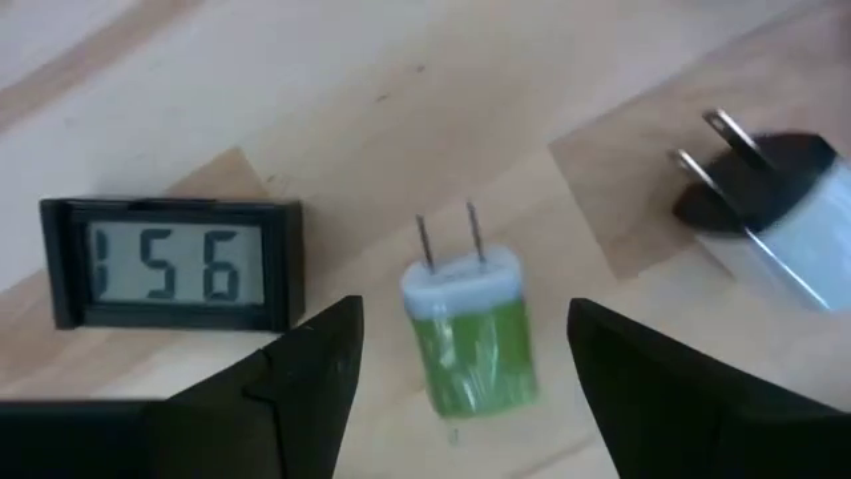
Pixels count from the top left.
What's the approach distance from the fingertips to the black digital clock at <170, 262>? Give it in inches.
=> 0.3 in
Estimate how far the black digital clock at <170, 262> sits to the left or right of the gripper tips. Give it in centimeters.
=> left 7.7 cm
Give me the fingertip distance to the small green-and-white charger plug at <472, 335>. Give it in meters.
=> 0.011 m
